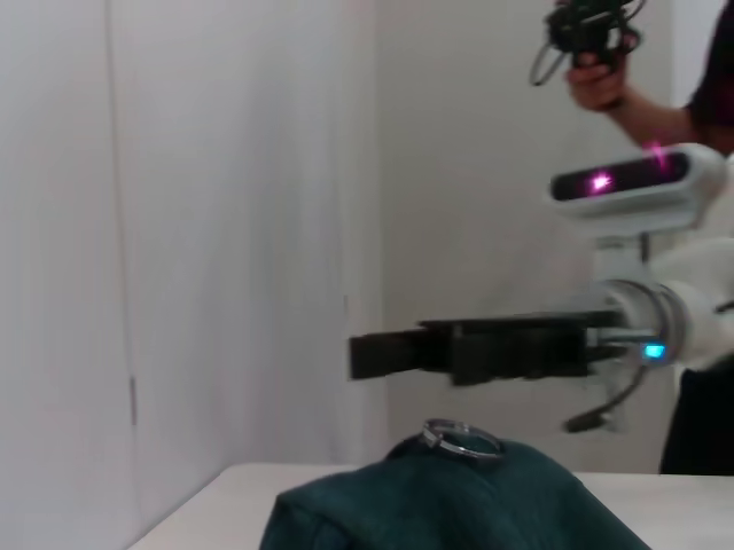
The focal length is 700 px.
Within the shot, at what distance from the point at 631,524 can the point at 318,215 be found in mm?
691

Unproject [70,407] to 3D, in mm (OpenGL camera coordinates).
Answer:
(-220, -99, -538)

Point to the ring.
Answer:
[460, 438]

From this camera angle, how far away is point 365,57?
60.59 inches

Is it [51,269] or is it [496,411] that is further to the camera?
[496,411]

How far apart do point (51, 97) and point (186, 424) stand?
348 mm

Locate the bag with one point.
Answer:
(460, 511)

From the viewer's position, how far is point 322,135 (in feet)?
3.944

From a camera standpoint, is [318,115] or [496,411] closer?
[318,115]

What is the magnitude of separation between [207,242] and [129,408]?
217 millimetres

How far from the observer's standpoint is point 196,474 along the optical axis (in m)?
0.737

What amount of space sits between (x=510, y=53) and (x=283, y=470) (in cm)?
115.7

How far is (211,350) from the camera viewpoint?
774 millimetres

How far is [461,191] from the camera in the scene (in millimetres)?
1638

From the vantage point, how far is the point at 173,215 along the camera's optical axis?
69.6 cm

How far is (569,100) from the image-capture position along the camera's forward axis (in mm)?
1568

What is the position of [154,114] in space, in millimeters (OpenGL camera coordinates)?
(-193, 155, -661)

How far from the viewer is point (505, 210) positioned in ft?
5.307

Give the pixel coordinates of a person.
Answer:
[624, 80]

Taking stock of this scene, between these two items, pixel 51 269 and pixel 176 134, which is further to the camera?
pixel 176 134
